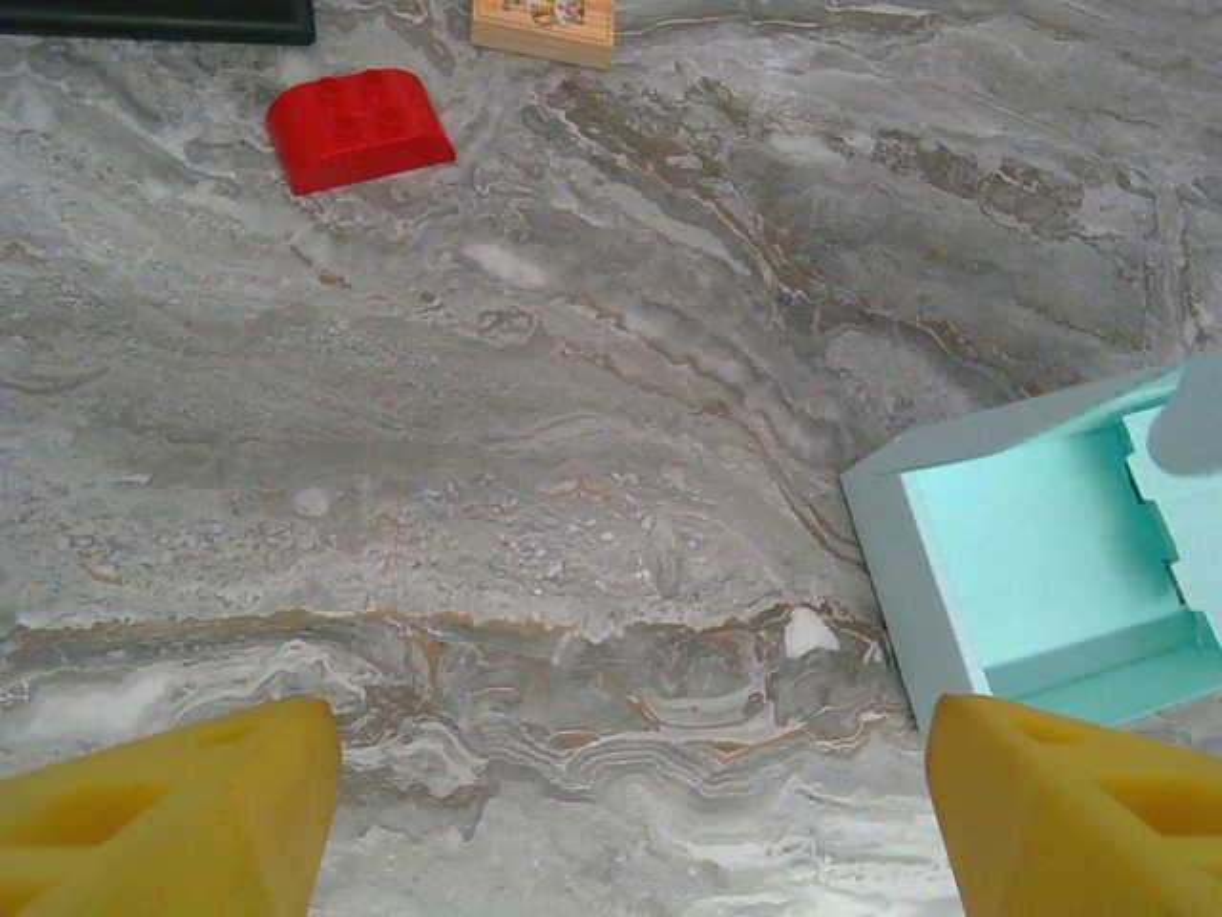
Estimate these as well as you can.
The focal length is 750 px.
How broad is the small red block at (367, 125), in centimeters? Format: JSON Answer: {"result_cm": 3.6}
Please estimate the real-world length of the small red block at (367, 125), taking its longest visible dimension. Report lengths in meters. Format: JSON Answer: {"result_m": 0.059}
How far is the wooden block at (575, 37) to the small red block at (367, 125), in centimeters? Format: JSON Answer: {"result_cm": 10.2}
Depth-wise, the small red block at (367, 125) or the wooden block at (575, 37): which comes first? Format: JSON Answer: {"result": "small red block"}
